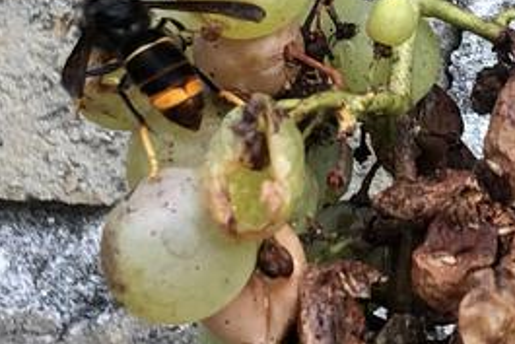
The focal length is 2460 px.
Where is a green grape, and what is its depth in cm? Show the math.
Position in the image: (171, 253)
Opposite edges: (131, 195), (214, 311)
Apparent size = √((214 − 131)² + (311 − 195)²) = 143 px
Real size ≈ 1.8 cm
Distance = focal length × real size ÷ apparent size = 2460 × 1.8 ÷ 143 = 31.0 cm
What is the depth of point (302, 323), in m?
0.319
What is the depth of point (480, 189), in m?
0.311
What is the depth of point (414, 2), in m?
0.320
